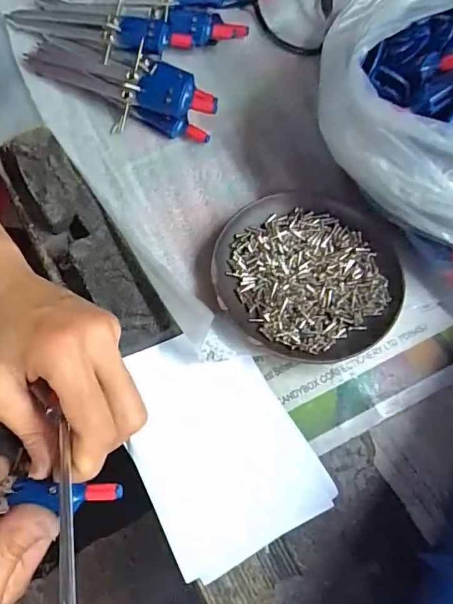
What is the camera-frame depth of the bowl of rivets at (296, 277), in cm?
30.5
